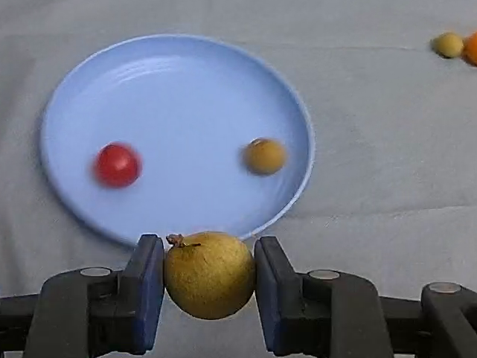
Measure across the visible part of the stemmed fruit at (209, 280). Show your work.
Actual span ~ 2.2 cm
Opposite edges: (209, 231), (209, 320)
Span in pixels = 320 - 231 = 89 px
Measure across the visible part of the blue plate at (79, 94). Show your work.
Actual span ~ 20.2 cm
Opposite edges: (38, 147), (312, 128)
Span in pixels = sqrt((312 - 38)**2 + (147 - 128)**2) = 275 px
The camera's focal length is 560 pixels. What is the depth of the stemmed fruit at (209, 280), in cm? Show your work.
Distance from the camera = focal length * actual span / span in pixels = 560 * 2.2 / 89 = 13.8 cm
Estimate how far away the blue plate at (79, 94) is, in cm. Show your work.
Distance from the camera = focal length * actual span / span in pixels = 560 * 20.2 / 275 = 41.1 cm
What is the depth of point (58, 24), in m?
0.493
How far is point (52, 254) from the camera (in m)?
0.348
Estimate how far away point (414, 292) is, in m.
0.357
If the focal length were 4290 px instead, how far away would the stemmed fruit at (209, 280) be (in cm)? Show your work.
Distance from the camera = focal length * actual span / span in pixels = 4290 * 2.2 / 89 = 106.0 cm
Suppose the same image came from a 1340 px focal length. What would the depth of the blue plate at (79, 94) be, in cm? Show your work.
Distance from the camera = focal length * actual span / span in pixels = 1340 * 20.2 / 275 = 98.4 cm
